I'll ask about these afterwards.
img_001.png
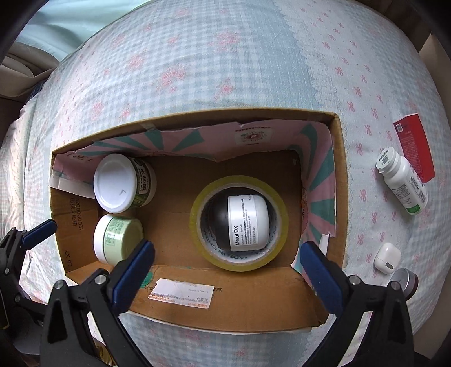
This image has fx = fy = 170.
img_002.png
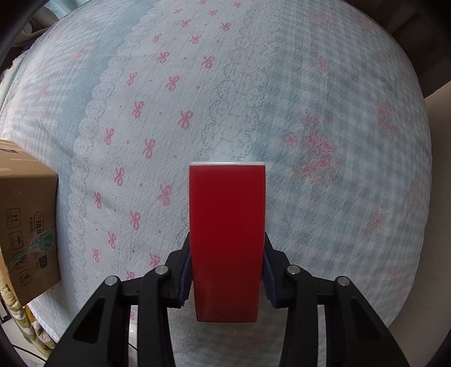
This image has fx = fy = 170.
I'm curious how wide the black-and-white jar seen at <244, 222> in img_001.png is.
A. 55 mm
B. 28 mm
A
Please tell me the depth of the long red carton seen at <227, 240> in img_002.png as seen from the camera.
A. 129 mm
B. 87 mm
B
